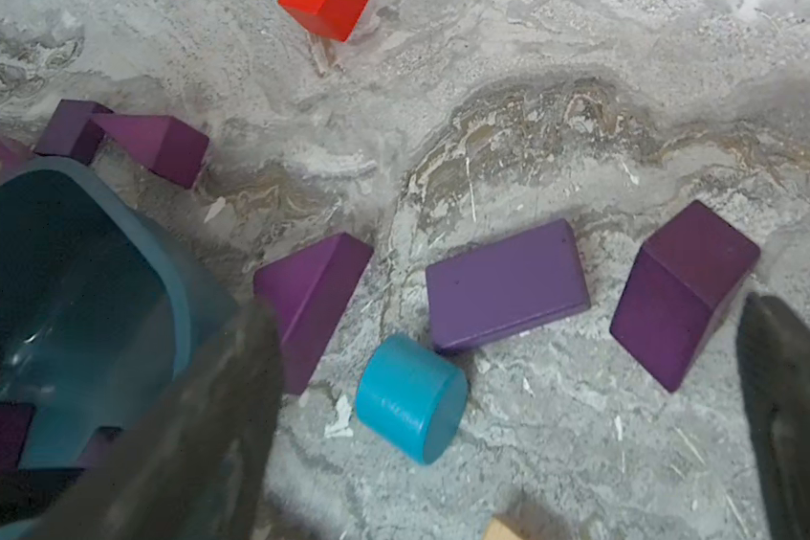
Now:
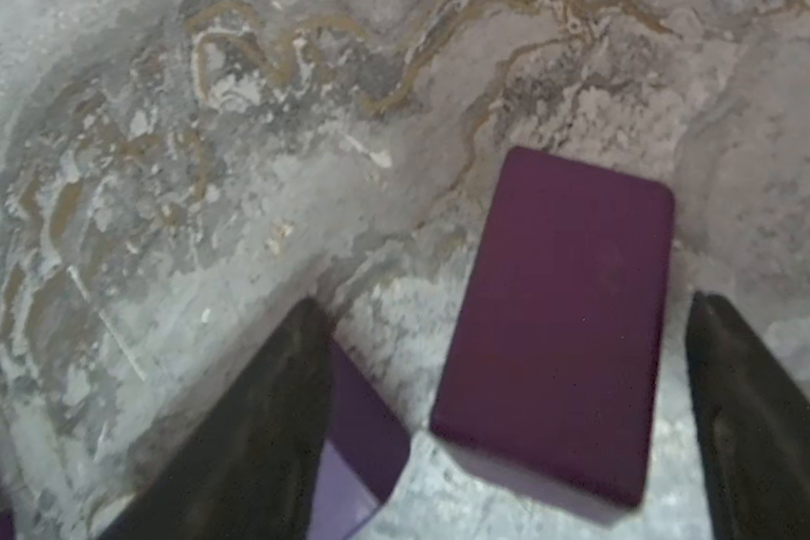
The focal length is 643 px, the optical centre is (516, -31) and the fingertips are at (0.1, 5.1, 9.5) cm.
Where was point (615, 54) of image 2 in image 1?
[756, 184]
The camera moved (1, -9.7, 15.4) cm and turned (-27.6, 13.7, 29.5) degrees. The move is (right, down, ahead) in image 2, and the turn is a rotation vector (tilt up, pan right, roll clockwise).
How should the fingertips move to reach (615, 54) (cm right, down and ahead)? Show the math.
Same point in image 1: (756, 184)
Lens distortion: small, but non-square pixels can throw off triangulation
Depth ≈ 10.9 cm
Right of the camera = (x - centre x) · depth / focal length = (615 - 516) · 10.9 / 643 = 1.7 cm
Down from the camera = (y - centre y) · depth / focal length = (54 - (-31)) · 10.9 / 643 = 1.4 cm
From the fingertips = (right, down, depth) - fingertips = (1.7, 1.4, 10.9) - (0.1, 5.1, 9.5) = (1.6, -3.7, 1.4) cm
If I closed now, would that point be between the fingertips? no
